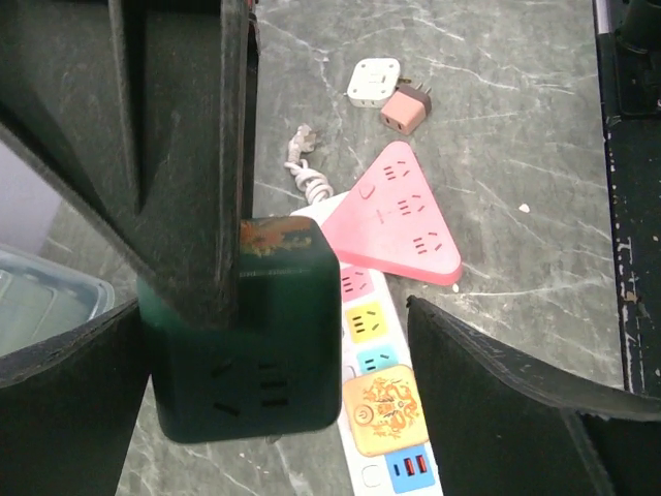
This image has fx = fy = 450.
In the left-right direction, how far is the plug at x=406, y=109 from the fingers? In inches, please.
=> 4.8 in right
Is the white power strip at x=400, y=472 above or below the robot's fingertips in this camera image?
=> below
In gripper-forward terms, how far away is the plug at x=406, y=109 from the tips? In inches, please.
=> 14.2 in
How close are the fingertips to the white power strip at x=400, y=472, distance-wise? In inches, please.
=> 10.9 in
